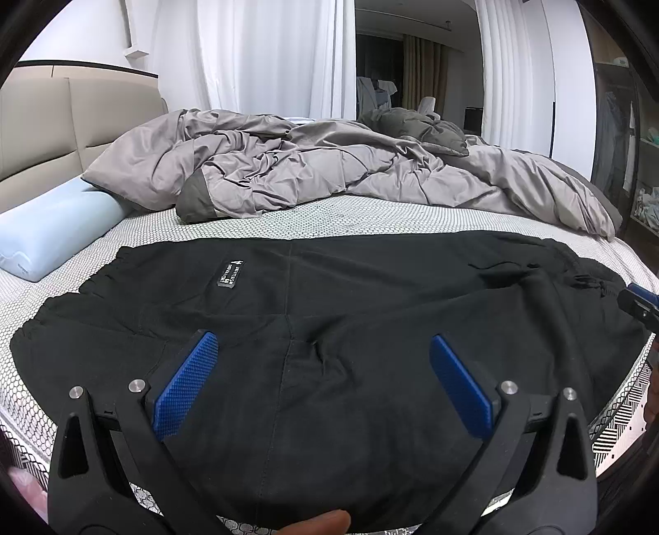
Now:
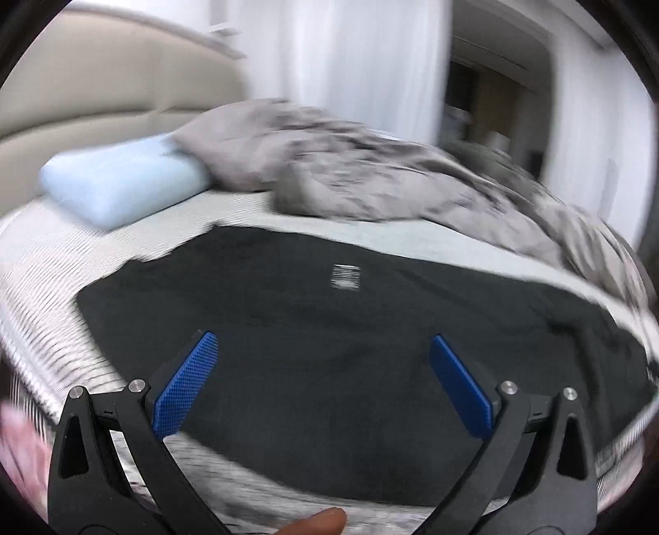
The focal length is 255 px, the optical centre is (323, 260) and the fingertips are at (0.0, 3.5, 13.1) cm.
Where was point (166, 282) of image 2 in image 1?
[77, 314]
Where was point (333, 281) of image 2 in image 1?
[226, 281]
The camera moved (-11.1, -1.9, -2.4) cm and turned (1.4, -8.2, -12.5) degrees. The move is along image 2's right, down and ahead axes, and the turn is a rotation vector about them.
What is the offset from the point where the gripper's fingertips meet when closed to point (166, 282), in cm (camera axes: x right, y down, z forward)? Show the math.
Same point in image 1: (77, 314)
Lens distortion: too large to triangulate
Estimated depth ≈ 29.1 cm
Right of the camera ≈ -20.8 cm
Down from the camera ≈ 2.9 cm
Offset = (right, down, depth) - fingertips = (-20.8, 2.9, 29.1) - (0.0, 3.5, 13.1) = (-20.8, -0.6, 16.0) cm
Would closing now pinch that exact spot? no
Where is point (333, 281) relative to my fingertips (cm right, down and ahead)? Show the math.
Same point in image 1: (226, 281)
Lens distortion: too large to triangulate
Estimated depth ≈ 35.0 cm
Right of the camera = (x - centre x) * depth / focal length = (333 - 323) * 35.0 / 255 = 1.4 cm
Down from the camera = (y - centre y) * depth / focal length = (281 - 260) * 35.0 / 255 = 2.9 cm
Offset = (right, down, depth) - fingertips = (1.4, 2.9, 35.0) - (0.0, 3.5, 13.1) = (1.4, -0.6, 21.9) cm
Would closing now pinch that exact spot? no
